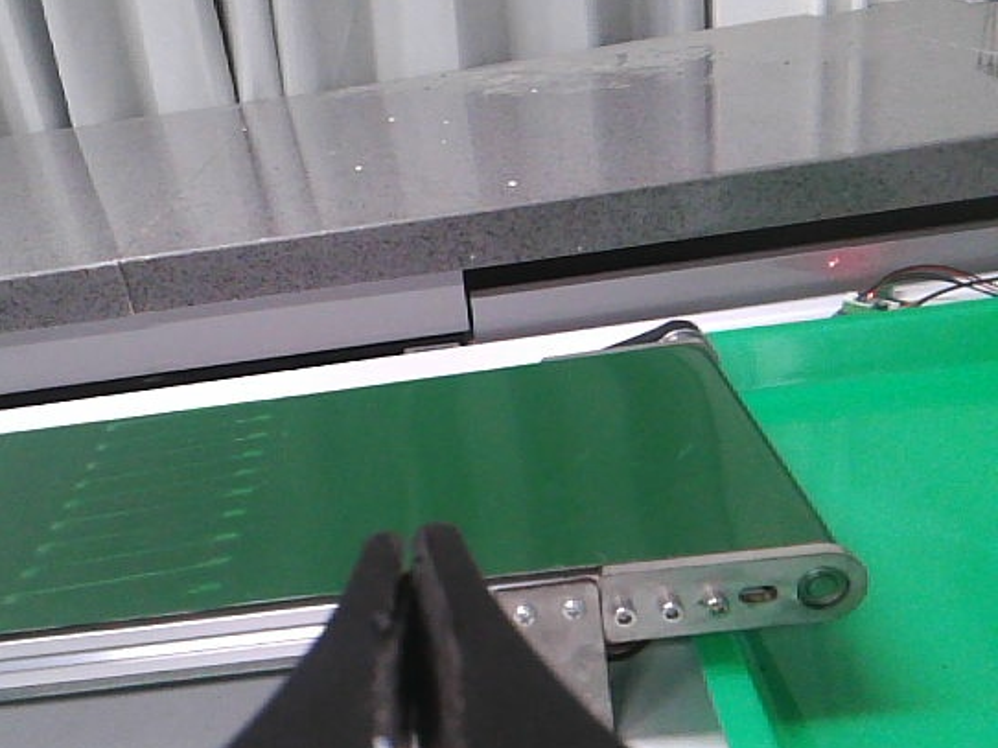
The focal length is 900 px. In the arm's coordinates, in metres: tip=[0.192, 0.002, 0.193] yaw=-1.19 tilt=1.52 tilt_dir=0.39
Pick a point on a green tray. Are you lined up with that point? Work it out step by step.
Green tray: pixel (864, 713)
Spot straight below the gripper: below the picture
Error right in the picture ≈ 0.129 m
Error up in the picture ≈ 0.141 m
Picture right, in the arm's axes = (cos(yaw), sin(yaw)) = (cos(-1.19), sin(-1.19)) = (0.372, -0.928)
Picture up, in the arm's axes = (-sin(yaw), cos(yaw)) = (0.928, 0.372)
Move = error right × picture right + error up × picture up = 0.129 × (0.372, -0.928) + 0.141 × (0.928, 0.372) = (0.179, -0.067) m
New position = tip + move = (0.192, 0.002) + (0.179, -0.067) = (0.371, -0.065) m
Length of the move = √(0.179² + (-0.067)²) = 0.191 m
Lined up (within 0.02 m)? 0.191 ≥ 0.02, so no
